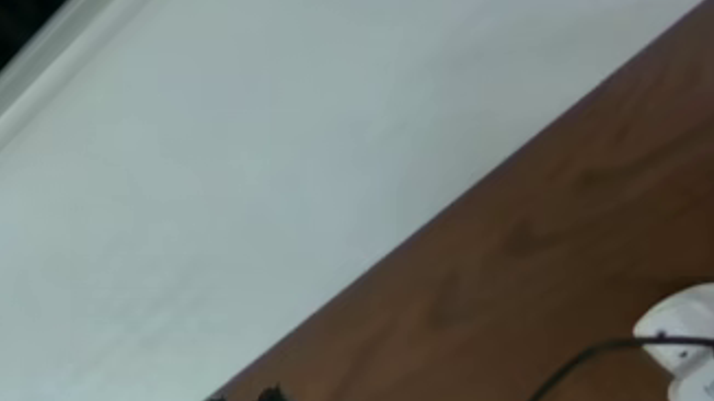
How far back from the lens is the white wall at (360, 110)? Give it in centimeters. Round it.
59 cm, roughly.
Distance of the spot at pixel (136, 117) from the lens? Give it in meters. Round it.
About 0.51 m from the camera.
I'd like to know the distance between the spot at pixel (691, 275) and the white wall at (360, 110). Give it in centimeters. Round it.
Estimated: 27 cm.
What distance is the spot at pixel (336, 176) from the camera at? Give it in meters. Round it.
I'd estimate 0.63 m.
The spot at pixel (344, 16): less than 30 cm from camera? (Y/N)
N
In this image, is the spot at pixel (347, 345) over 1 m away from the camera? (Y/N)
N
